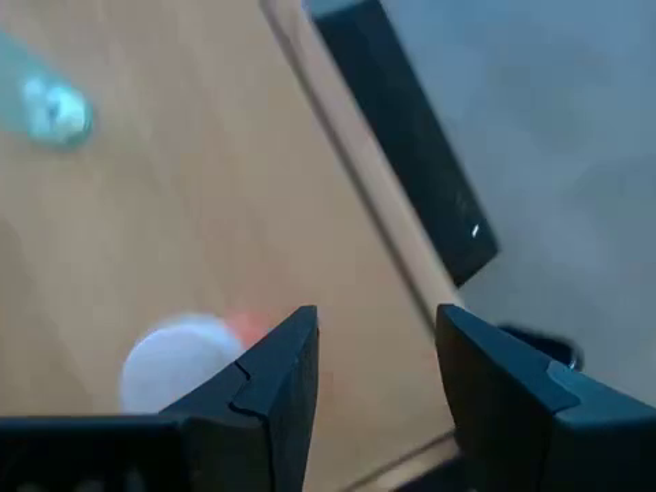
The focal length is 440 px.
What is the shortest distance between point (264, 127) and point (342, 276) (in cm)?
6.2

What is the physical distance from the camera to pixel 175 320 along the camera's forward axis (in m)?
0.158

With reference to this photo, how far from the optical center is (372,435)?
15.5cm

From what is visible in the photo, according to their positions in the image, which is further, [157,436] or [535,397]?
[535,397]

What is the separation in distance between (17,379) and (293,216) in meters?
0.111

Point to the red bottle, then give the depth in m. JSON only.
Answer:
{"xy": [176, 361], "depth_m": 0.095}

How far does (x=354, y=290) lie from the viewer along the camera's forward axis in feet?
0.524

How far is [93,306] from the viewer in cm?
15.8

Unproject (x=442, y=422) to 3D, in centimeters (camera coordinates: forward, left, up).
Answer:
(15.5, -4.0, -6.3)

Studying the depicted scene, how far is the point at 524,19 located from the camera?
1.201 metres

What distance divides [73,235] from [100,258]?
1.3cm

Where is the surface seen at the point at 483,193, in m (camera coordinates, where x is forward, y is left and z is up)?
(1.146, -0.406, 0.137)

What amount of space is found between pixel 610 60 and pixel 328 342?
1417 mm

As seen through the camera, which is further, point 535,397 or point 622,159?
point 622,159

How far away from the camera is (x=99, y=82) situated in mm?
165

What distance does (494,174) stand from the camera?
3.784 feet

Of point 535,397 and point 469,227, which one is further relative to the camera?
point 469,227

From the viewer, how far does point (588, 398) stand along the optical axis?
0.062m
